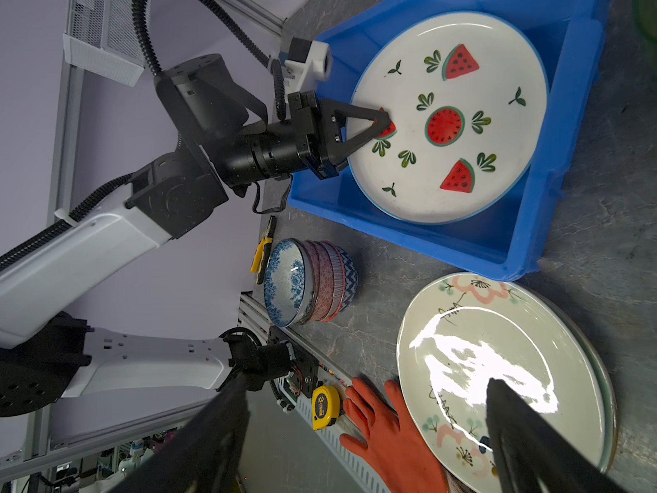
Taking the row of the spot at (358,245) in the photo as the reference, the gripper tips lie below it.
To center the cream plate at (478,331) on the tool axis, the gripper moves 12.1cm to the right and 12.8cm down.
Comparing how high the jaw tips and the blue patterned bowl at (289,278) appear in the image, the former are lower.
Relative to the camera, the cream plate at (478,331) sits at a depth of 29.4cm.
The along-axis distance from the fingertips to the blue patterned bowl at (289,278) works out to 30.8cm.
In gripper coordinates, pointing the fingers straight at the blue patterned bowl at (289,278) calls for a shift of 12.0cm to the left and 16.7cm down.
